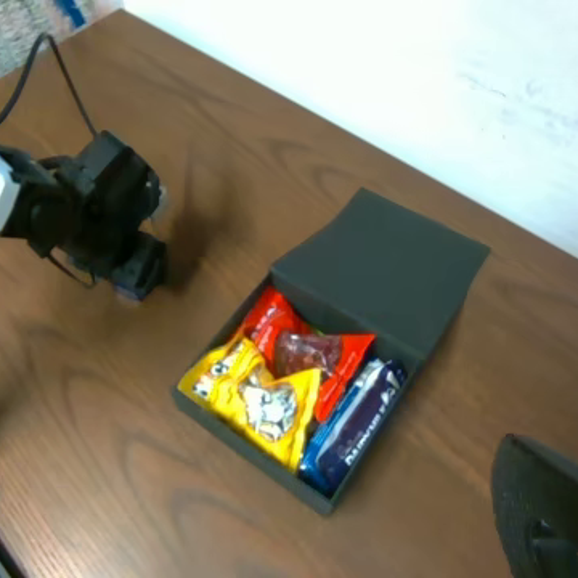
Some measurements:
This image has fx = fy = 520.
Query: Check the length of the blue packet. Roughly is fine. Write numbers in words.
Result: sixteen centimetres
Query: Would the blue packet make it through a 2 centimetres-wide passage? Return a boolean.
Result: false
